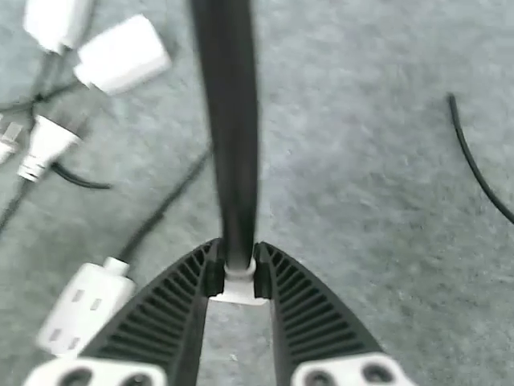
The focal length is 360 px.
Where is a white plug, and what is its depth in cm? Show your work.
Position in the image: (95, 293)
Opposite edges: (48, 352), (122, 262)
Size in the image = √((122 - 48)² + (352 - 262)²) = 117 px
Real size ≈ 6.7 cm
Distance = focal length · real size / size in the image = 360 · 6.7 / 117 = 20.6 cm
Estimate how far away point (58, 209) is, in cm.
23.9
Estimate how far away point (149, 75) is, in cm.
25.1
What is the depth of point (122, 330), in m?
0.085
